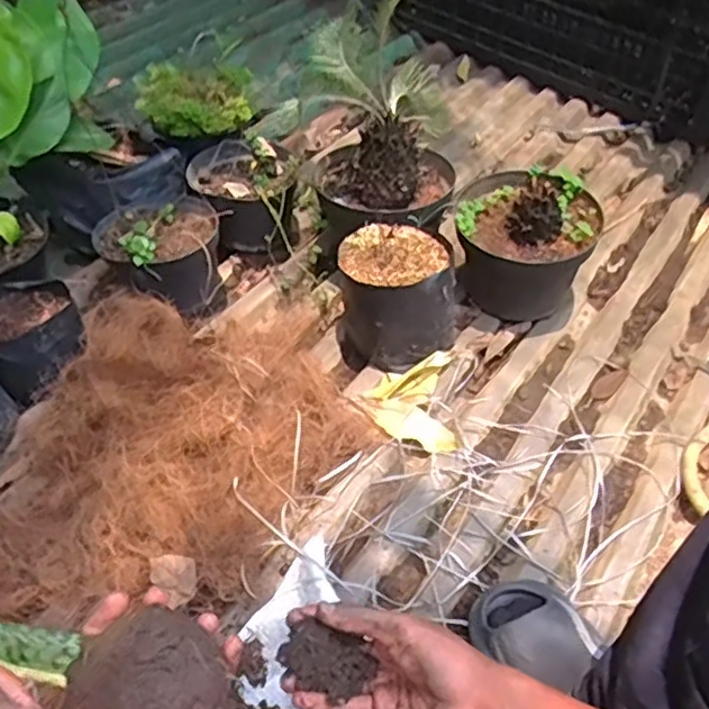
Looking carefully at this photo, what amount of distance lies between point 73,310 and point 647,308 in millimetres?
847

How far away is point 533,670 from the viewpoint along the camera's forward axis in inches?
25.79

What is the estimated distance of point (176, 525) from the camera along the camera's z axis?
2.513 ft

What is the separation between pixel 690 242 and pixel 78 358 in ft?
3.331

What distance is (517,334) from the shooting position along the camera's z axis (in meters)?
1.034

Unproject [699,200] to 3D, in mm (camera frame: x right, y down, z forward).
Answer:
(660, -294, 1303)

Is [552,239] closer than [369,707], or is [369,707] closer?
[369,707]

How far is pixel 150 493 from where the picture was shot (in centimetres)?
76.8

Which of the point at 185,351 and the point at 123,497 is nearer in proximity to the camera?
the point at 123,497

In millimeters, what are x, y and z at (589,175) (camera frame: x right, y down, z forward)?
(484, -366, 1425)

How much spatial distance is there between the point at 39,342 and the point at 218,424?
0.265 meters

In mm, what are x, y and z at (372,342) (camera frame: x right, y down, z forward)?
(27, -16, 991)

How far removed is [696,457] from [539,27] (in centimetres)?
116.6

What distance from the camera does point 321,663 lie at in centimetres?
47.3

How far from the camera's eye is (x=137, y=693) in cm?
35.3

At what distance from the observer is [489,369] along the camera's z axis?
40.15 inches

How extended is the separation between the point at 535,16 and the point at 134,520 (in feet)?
4.700

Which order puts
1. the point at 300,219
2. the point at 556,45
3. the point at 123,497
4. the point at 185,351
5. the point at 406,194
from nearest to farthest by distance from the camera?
the point at 123,497 < the point at 185,351 < the point at 406,194 < the point at 300,219 < the point at 556,45

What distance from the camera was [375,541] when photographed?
0.814 metres

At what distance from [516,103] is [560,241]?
0.744 meters

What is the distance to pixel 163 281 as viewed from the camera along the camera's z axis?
1024 mm

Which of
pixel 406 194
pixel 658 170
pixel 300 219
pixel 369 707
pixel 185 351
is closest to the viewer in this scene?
pixel 369 707

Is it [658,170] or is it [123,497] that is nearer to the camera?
[123,497]
